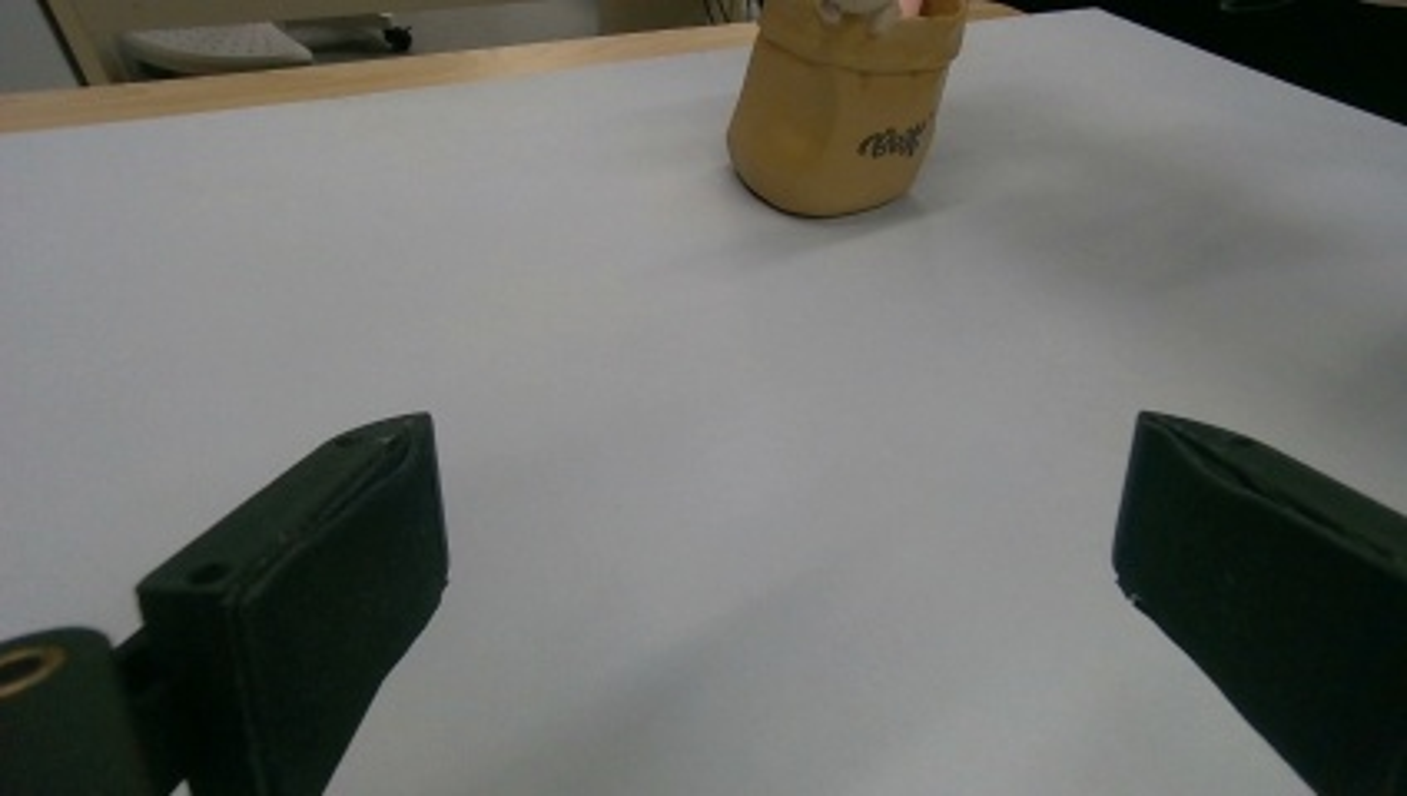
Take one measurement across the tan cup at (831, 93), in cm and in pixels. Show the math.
True span ≈ 7.7 cm
Endpoints: (746, 68), (934, 123)
Span in pixels = √((934 − 746)² + (123 − 68)²) = 196 px
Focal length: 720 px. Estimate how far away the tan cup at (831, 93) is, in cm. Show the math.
Distance from the camera = focal length × true span / span in pixels = 720 × 7.7 / 196 = 28.3 cm
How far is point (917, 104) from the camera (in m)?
0.27
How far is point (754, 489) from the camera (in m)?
0.19
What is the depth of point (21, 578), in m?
0.15
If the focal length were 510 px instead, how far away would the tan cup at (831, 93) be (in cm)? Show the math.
Distance from the camera = focal length × true span / span in pixels = 510 × 7.7 / 196 = 20.0 cm
